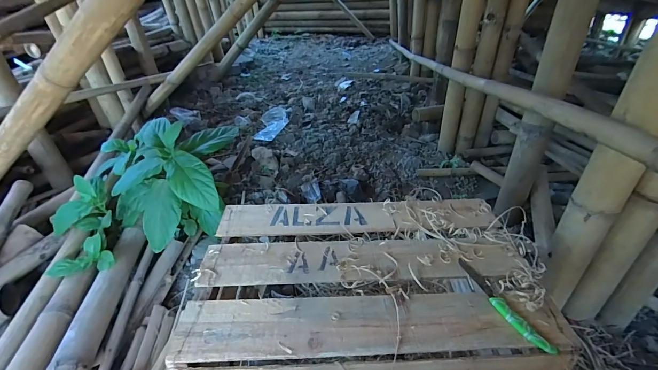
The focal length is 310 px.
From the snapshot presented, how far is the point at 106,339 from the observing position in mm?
750

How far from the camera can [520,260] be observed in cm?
55.2

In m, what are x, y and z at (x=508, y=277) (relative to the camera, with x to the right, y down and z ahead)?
(0.302, 0.156, 0.518)

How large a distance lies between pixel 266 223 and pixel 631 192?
722mm

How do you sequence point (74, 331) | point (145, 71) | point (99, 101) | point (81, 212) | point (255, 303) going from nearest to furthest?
point (255, 303) < point (74, 331) < point (81, 212) < point (99, 101) < point (145, 71)

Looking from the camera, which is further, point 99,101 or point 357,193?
point 99,101

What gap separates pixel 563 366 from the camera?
1.419 ft

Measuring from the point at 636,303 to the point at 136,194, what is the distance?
1451 millimetres

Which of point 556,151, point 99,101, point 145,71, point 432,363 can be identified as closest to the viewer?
point 432,363

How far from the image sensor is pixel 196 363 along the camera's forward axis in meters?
0.437

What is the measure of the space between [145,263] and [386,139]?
1245mm

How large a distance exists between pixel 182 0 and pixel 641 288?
2.737 meters

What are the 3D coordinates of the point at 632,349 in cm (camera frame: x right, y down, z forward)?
(73.1, 39.6, 74.2)

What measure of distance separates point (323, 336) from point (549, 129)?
37.94 inches

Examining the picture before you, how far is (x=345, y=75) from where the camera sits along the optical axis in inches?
100.88

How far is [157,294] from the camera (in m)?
0.931

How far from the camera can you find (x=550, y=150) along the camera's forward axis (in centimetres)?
123.5

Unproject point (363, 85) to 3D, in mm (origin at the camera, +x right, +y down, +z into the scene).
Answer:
(264, -758, 2359)

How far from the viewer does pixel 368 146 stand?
1625 mm

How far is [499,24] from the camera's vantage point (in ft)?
4.039

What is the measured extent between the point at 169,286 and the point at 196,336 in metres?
0.592

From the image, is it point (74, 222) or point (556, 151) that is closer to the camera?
point (74, 222)

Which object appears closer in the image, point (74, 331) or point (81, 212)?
point (74, 331)
